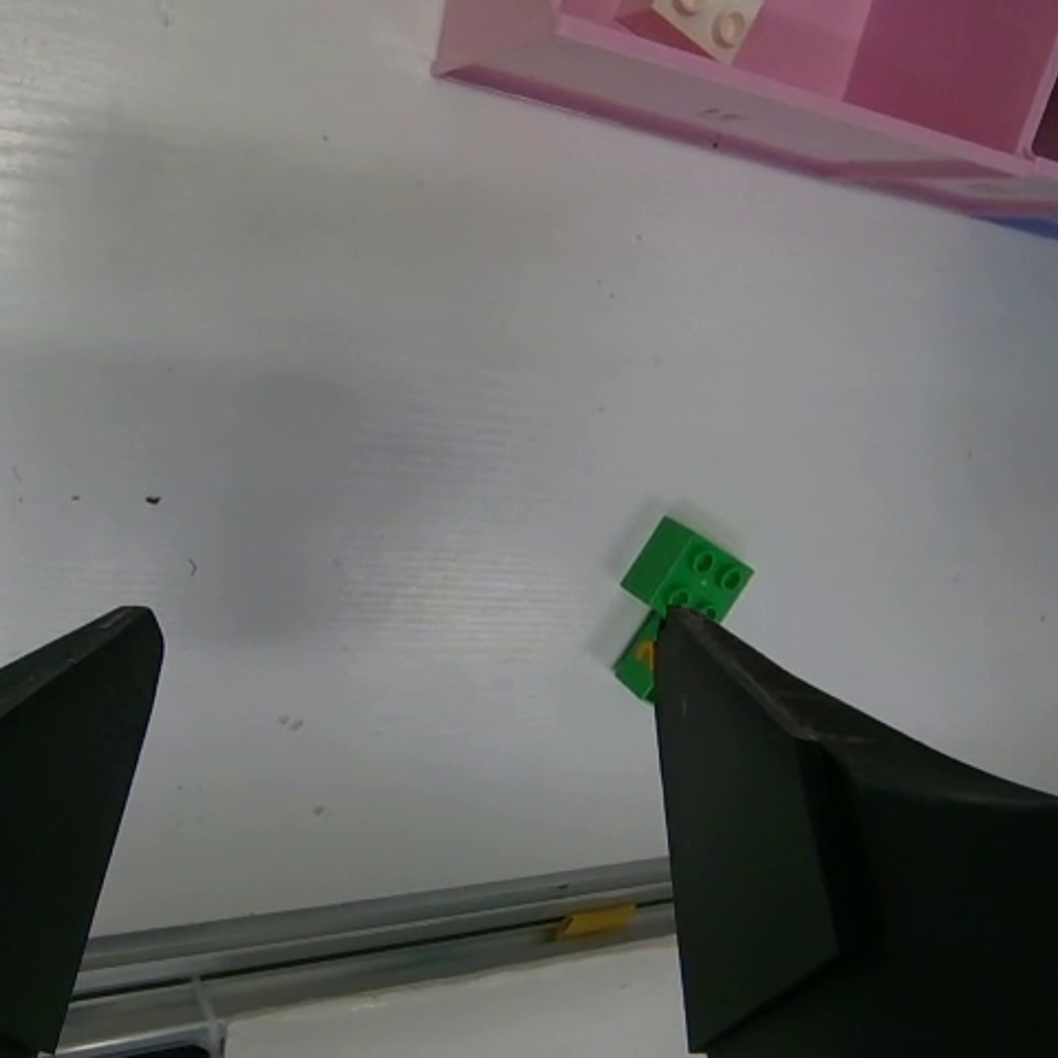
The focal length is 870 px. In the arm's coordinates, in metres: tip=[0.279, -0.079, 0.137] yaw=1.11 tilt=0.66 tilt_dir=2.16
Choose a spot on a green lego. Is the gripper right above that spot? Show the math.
Green lego: at (679, 571)
Spot straight below the gripper: (243, 464)
Offset right in the image ≈ 0.155 m
Offset up in the image ≈ -0.049 m
Image right, in the arm's axes = (cos(yaw), sin(yaw)) = (cos(1.11), sin(1.11)) = (0.445, 0.896)
Image up, in the arm's axes = (-sin(yaw), cos(yaw)) = (-0.896, 0.445)
Move = offset right · image right + offset up · image up = 0.155 · (0.445, 0.896) + (-0.049) · (-0.896, 0.445) = (0.113, 0.117) m
Target = tip + move = (0.279, -0.079) + (0.113, 0.117) = (0.392, 0.038) m
Length of the move = √(0.113² + 0.117²) = 0.163 m
Lined up (within 0.02 m)? 0.163 ≥ 0.02, so no
